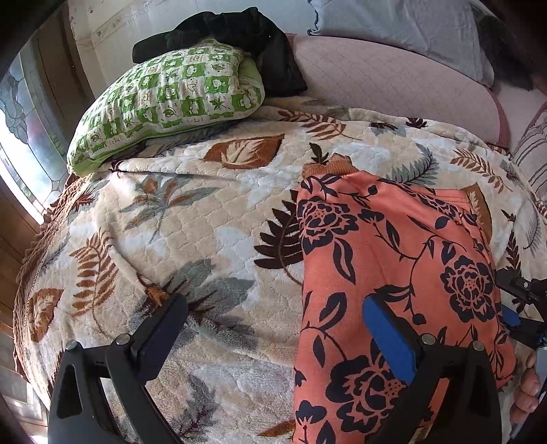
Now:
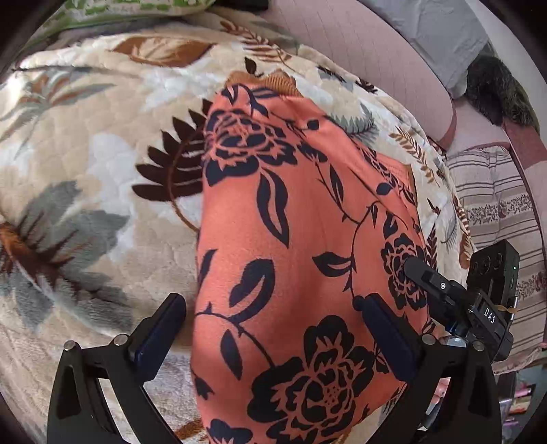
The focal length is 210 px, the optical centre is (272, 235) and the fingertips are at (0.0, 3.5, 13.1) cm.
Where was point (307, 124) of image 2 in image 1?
[368, 190]
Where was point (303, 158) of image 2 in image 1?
[363, 223]
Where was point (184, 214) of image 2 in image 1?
[293, 276]
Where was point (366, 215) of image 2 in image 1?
[423, 250]
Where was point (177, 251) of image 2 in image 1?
[290, 300]
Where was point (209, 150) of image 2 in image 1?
[302, 231]
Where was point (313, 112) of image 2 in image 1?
[370, 180]
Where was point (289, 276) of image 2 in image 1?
[357, 302]
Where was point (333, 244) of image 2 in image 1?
[391, 278]
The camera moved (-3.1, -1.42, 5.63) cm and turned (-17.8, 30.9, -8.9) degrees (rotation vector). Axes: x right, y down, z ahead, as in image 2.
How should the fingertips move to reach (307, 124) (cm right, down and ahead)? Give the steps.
In image 1: (368, 190)
Lens distortion: too large to triangulate
Depth by eye: about 16.0 cm
Right of the camera: about 3.0 cm
Down from the camera: about -9.5 cm
Offset = (right, down, depth) - fingertips = (3.0, -9.5, 16.0) - (0.0, 3.5, 13.1) = (3.0, -13.0, 2.9) cm
Is that point where the fingertips would close? no
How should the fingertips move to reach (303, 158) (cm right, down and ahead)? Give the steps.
In image 1: (363, 223)
Lens distortion: too large to triangulate
Depth by eye: about 11.7 cm
Right of the camera: about 1.8 cm
Down from the camera: about -4.5 cm
Offset = (right, down, depth) - fingertips = (1.8, -4.5, 11.7) - (0.0, 3.5, 13.1) = (1.8, -8.0, -1.4) cm
Is that point where the fingertips would close? no
